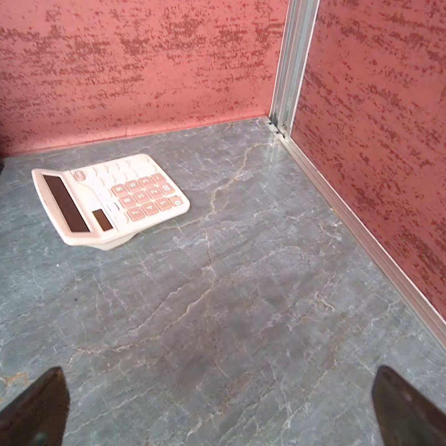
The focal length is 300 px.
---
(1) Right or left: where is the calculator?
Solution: Left.
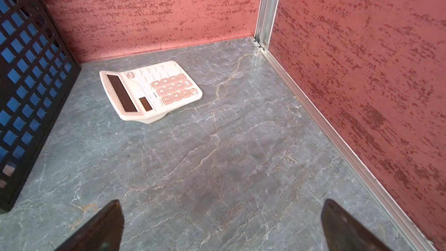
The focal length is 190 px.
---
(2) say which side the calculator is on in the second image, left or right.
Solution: Left.
